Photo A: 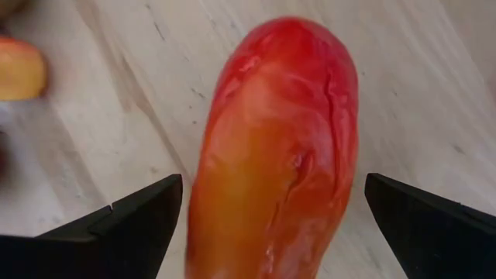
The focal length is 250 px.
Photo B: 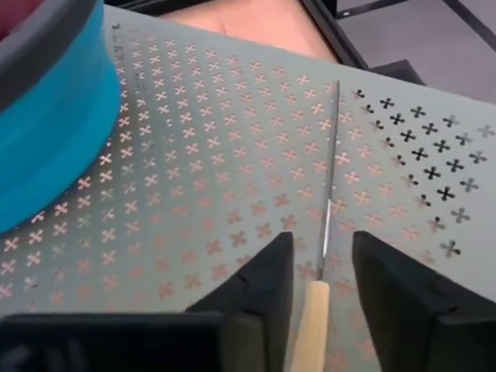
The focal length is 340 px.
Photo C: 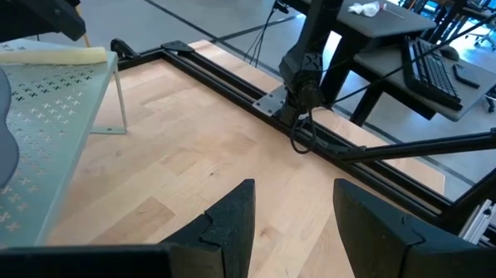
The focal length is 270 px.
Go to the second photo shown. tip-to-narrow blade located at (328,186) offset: 0.008 m right; 0.001 m up; 0.050 m forward.
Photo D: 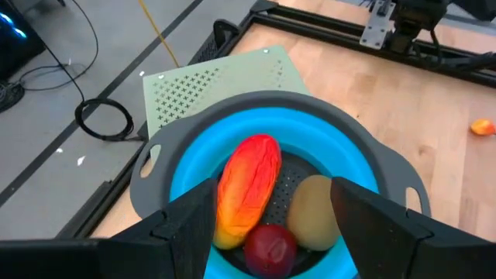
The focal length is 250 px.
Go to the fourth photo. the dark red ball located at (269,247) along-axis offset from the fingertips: 0.072 m.
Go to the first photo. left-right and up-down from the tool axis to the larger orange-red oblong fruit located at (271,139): 0.005 m left; 0.033 m up.
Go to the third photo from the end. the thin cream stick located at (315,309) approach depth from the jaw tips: 0.006 m.
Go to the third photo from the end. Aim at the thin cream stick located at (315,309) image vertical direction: Down.
